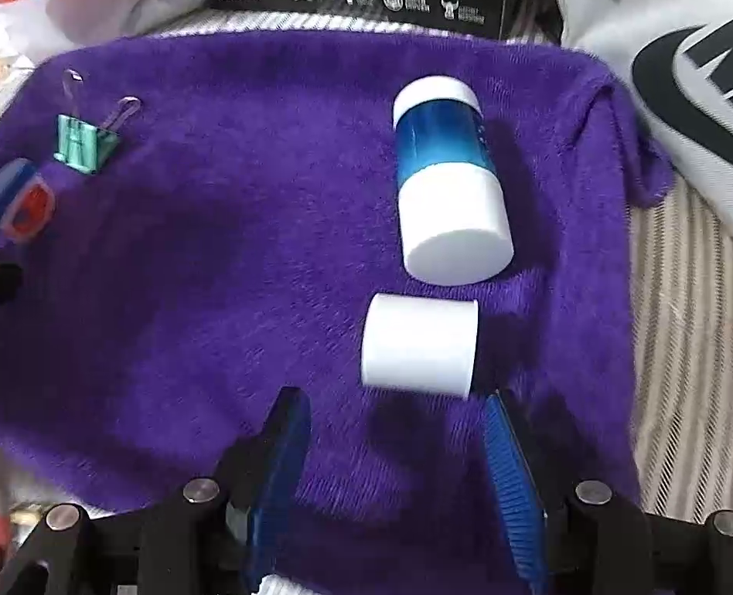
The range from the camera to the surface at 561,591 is six centimetres.
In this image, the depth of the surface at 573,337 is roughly thirteen centimetres.
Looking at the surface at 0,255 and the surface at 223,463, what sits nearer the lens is the surface at 223,463.
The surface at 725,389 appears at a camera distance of fourteen centimetres.
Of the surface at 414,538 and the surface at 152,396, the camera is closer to the surface at 414,538.
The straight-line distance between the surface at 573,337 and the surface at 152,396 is fourteen centimetres.
